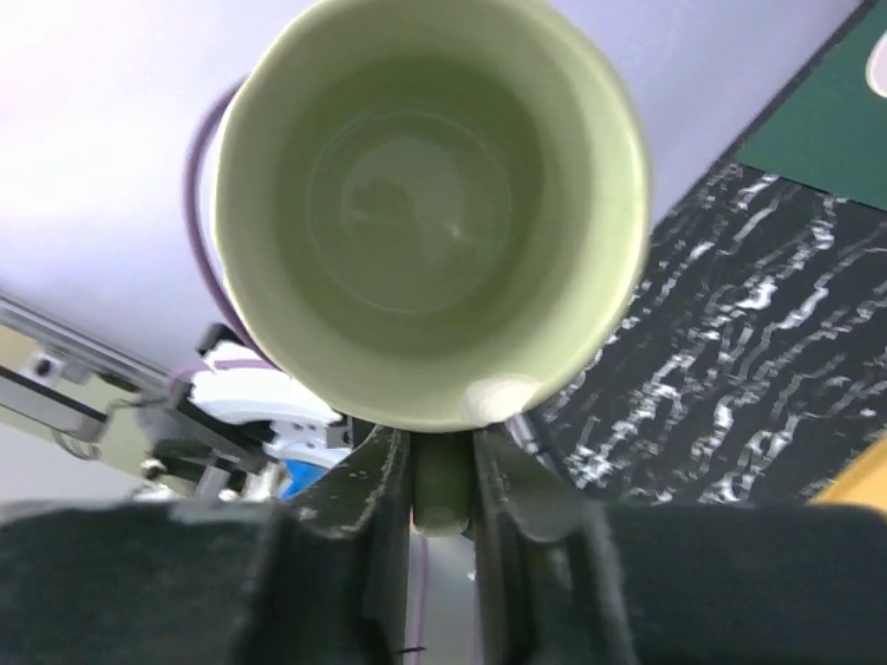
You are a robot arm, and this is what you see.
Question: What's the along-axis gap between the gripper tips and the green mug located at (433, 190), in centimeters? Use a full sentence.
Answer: To be level with the green mug located at (433, 190), the gripper must still advance 4.2 centimeters.

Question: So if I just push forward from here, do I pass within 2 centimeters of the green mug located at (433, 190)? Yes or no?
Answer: no

